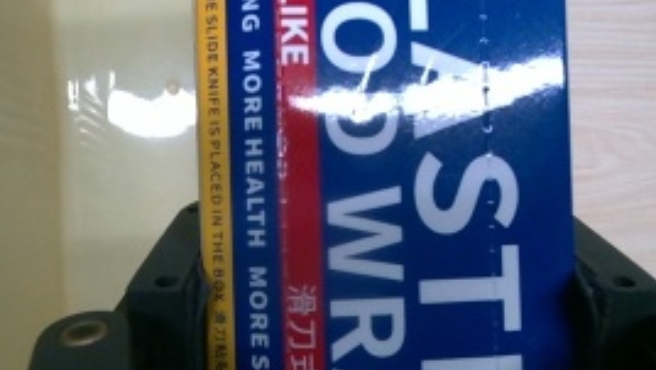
Can you see whether the box at <410, 211> or the point at <94, 45> is farther from the camera? Farther: the point at <94, 45>
Tell me the distance from the viewpoint to the point at <647, 221>. That's 0.410 m.
The point at <1, 356>: how much farther than the point at <375, 256>? About 0.161 m.
From this vantage point, how far off is the point at <510, 302>? The point at <510, 302> sits about 0.080 m away.
Which of the point at <353, 258> and the point at <123, 28> is at the front, depth-wise? That would be the point at <353, 258>.
